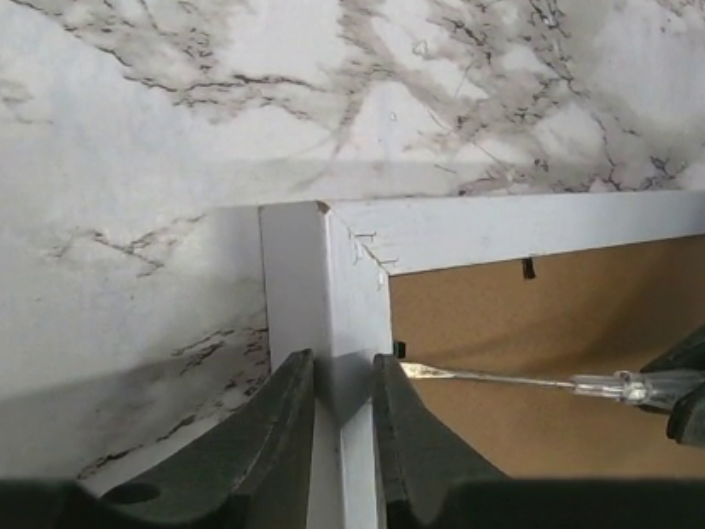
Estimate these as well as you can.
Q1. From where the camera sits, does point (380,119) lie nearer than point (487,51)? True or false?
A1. true

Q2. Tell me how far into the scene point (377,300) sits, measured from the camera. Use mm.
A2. 153 mm, roughly.

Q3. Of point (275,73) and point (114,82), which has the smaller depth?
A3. Point (114,82).

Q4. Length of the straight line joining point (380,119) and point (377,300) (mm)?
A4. Straight line: 59 mm.

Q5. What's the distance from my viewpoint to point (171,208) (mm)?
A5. Its depth is about 149 mm.

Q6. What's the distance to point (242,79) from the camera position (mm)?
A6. It's 160 mm away.

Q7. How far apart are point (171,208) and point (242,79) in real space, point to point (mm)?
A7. The distance is about 36 mm.

